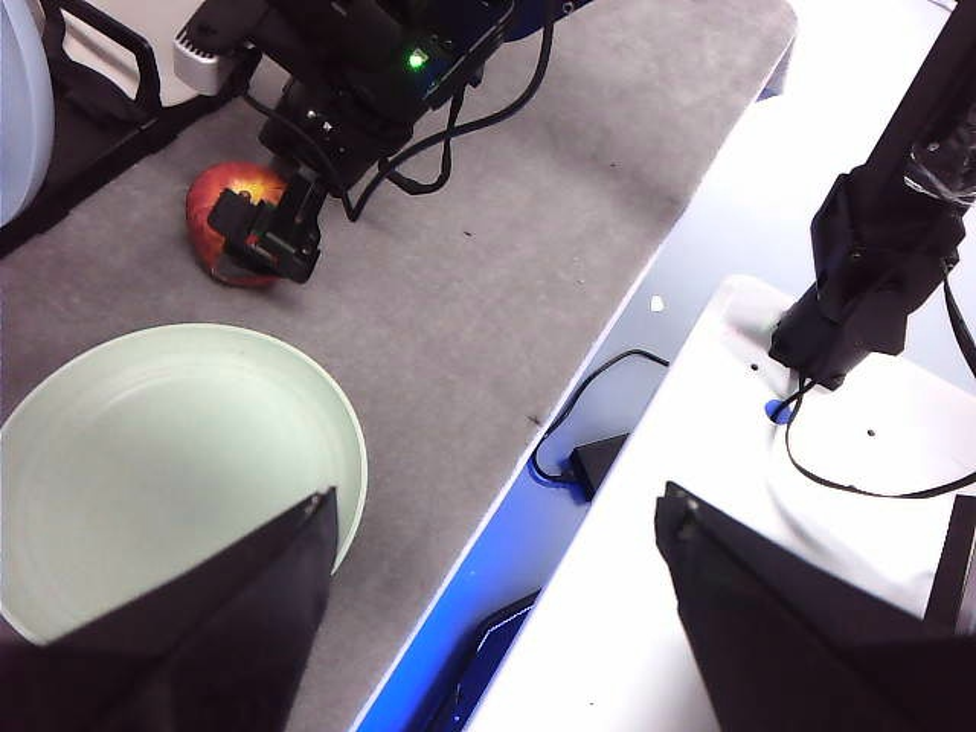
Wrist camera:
Left/right offset of the red apple at (263,183) with respect to the end effector?
Left by 15.0 cm
Along the gripper's pointing direction, how far is the fingertip plane from the red apple at (263,183)?
34.1 cm
